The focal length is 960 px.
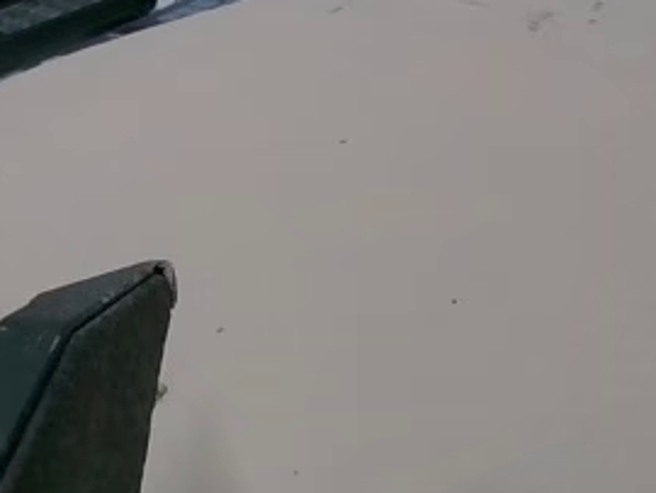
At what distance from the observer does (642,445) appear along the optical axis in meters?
0.126

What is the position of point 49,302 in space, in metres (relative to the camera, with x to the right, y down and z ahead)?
(-0.025, 0.005, 0.088)

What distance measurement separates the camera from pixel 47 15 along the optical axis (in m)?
0.715

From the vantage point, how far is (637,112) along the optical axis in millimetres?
214

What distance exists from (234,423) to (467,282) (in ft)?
0.157

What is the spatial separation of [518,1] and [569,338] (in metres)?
0.170

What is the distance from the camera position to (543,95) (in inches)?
8.95

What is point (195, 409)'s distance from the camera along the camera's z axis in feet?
0.466

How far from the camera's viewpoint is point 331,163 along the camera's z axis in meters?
0.205

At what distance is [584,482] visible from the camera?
0.400 ft

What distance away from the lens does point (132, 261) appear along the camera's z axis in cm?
17.9

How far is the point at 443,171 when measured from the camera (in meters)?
0.198

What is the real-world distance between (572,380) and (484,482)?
24 mm

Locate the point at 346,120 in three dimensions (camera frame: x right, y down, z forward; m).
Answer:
(0.005, -0.030, 0.224)

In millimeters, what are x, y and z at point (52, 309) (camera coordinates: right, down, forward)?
(-24, 5, 84)
